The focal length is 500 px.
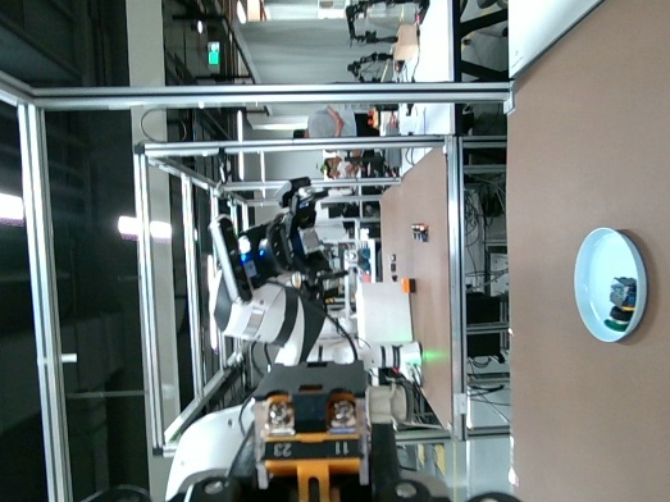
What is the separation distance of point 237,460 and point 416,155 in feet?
8.474

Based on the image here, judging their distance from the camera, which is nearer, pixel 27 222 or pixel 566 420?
pixel 566 420

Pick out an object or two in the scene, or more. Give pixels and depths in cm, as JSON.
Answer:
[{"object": "switch", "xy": [310, 427], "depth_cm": 12.2}]

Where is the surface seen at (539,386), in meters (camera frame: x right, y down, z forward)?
(0.460, 0.303, 1.077)

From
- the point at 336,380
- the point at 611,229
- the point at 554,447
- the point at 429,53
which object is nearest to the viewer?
the point at 336,380

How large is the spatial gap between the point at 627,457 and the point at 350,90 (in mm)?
971

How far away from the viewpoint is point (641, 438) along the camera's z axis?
71.0cm

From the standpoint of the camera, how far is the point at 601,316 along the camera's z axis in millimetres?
801

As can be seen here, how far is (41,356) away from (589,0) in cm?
140.9

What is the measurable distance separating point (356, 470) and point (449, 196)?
185.4cm

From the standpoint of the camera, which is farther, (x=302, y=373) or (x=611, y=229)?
(x=611, y=229)

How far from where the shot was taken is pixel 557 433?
3.232ft

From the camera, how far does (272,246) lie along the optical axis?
1.919 feet

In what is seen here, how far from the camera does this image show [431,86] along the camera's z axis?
4.077ft

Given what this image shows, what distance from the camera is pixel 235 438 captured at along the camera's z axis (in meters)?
0.435

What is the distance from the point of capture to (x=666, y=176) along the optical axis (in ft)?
2.152

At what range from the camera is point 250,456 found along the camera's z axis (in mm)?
132

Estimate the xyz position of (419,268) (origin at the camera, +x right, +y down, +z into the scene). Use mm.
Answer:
(438, 90, 2548)
